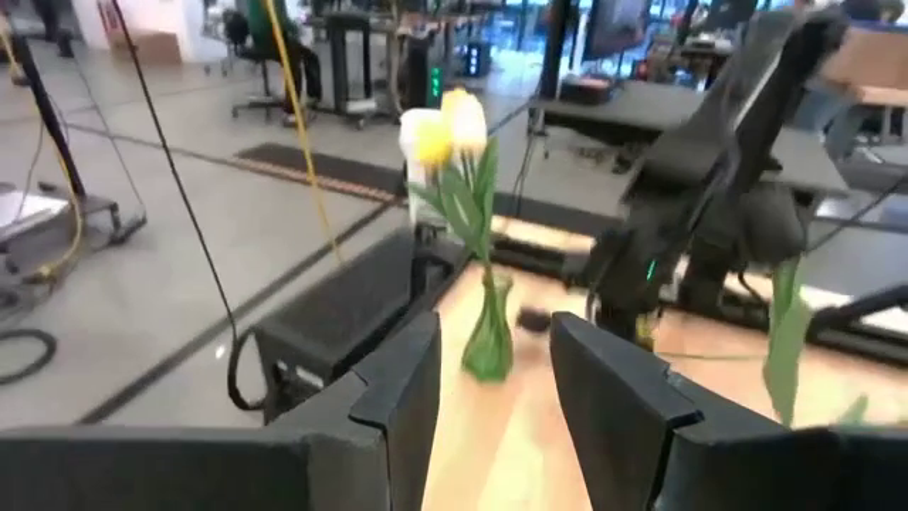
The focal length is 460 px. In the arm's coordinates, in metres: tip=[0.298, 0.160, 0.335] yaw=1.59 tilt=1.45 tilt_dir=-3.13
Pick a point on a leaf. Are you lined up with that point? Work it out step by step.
Leaf: pixel (789, 311)
Spot straight below the gripper: below the image
Offset right in the image ≈ 0.184 m
Offset up in the image ≈ 0.133 m
Image right, in the arm's axes = (cos(yaw), sin(yaw)) = (cos(1.59), sin(1.59)) = (-0.019, 1.000)
Image up, in the arm's axes = (-sin(yaw), cos(yaw)) = (-1.000, -0.019)
Move = offset right × image right + offset up × image up = 0.184 × (-0.019, 1.000) + 0.133 × (-1.000, -0.019) = (-0.136, 0.181) m
Target = tip + move = (0.298, 0.160) + (-0.136, 0.181) = (0.162, 0.341) m
Length of the move = √((-0.136)² + 0.181²) = 0.226 m
Lined up (within 0.02 m)? 0.226 ≥ 0.02, so no
